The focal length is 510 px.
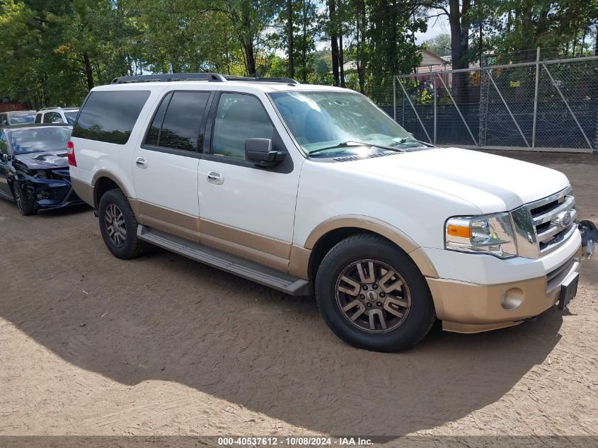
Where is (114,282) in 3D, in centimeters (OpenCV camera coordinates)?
(-197, 62, 541)

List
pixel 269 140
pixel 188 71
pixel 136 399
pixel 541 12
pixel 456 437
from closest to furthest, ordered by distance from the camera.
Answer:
1. pixel 456 437
2. pixel 136 399
3. pixel 269 140
4. pixel 541 12
5. pixel 188 71

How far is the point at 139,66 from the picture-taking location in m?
24.4

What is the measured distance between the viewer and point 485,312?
3197mm

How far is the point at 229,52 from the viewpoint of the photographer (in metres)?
21.9

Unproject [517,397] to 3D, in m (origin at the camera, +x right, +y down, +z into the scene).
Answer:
(1.33, 1.05, 3.09)

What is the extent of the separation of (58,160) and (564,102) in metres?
12.0

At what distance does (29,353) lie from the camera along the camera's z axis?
393 cm

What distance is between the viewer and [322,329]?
4.16 meters

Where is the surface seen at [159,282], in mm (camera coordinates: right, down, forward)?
(-1468, 618, 5352)

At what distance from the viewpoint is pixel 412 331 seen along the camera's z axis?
3.46m

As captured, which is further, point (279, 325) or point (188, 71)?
point (188, 71)

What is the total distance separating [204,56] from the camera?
2083cm

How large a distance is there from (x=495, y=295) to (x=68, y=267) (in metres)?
4.83

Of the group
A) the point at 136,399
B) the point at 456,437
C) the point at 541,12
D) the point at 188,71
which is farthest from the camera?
the point at 188,71

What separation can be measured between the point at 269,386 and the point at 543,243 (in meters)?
2.09

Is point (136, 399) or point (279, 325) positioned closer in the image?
point (136, 399)

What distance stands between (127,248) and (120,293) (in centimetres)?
90

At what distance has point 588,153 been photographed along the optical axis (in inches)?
508

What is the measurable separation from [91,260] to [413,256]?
4.39 m

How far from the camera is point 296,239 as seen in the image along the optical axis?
3.96m

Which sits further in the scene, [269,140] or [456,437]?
[269,140]

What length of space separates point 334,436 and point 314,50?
63.3 feet
